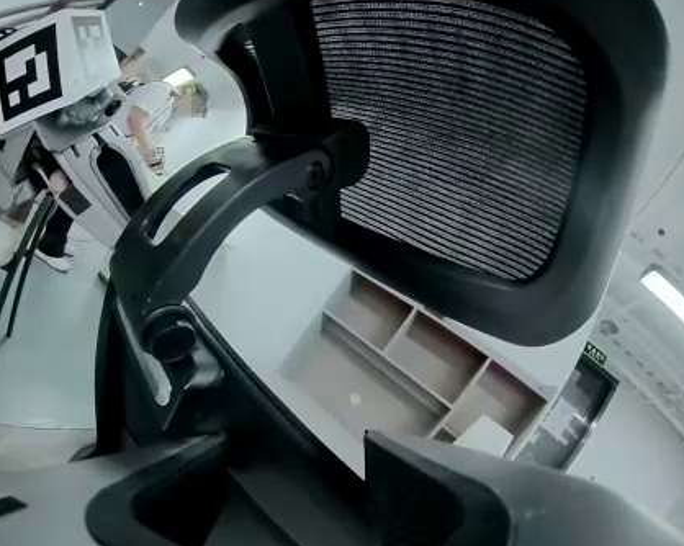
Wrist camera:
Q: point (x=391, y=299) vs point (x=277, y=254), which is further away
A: That's point (x=277, y=254).
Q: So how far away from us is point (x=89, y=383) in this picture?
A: Around 22.9 in.
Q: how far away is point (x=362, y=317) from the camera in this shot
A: It's about 41.6 in away.
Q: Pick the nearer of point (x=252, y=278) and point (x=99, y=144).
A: Point (x=99, y=144) is nearer the lens.
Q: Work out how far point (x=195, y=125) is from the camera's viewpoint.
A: I'd say 112.1 in.
